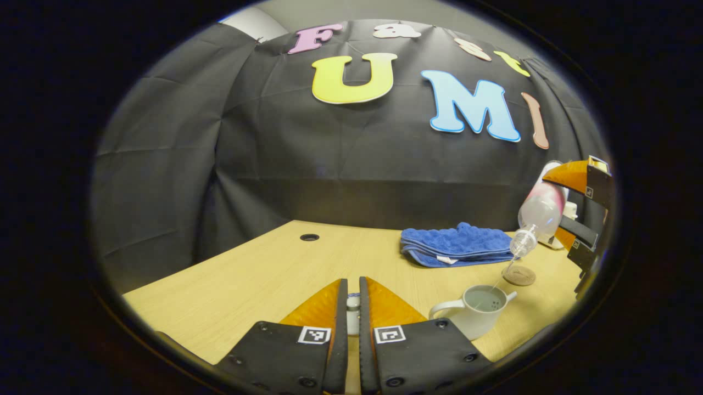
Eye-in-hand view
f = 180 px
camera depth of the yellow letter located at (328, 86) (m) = 0.51
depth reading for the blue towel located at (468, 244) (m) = 0.35
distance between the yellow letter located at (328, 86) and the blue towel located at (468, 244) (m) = 0.72
